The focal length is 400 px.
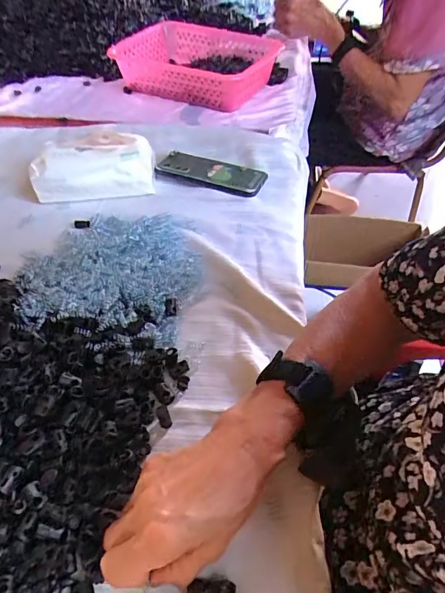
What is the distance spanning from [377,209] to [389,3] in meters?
0.709

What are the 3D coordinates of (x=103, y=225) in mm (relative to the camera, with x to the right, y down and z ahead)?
(-159, -95, 537)

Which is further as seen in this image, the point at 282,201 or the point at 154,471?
the point at 282,201

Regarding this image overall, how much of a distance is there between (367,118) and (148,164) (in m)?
0.669

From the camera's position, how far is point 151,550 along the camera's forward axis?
245 mm

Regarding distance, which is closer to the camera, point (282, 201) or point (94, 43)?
point (282, 201)

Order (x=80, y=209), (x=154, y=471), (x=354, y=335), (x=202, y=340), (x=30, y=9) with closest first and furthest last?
1. (x=154, y=471)
2. (x=354, y=335)
3. (x=202, y=340)
4. (x=80, y=209)
5. (x=30, y=9)

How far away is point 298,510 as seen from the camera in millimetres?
307

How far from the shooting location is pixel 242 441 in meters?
0.280

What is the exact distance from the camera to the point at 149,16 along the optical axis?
0.972 meters

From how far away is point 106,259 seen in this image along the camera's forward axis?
1.487 feet

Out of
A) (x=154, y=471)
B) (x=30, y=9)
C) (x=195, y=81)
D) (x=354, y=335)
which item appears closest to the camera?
(x=154, y=471)

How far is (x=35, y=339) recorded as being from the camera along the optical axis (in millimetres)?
365

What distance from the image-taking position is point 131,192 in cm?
57.6

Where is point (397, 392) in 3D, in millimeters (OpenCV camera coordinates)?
(177, 97, 407)

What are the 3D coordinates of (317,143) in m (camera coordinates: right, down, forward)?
(0.260, -0.421, 1.107)

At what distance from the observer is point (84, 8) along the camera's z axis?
2.806 feet

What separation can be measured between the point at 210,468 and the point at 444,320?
7.93 inches

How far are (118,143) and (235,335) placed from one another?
351 millimetres

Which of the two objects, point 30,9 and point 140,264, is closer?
point 140,264

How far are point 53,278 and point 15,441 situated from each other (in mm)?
178

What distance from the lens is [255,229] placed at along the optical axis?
0.538 metres

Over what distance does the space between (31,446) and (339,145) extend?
104.7 cm
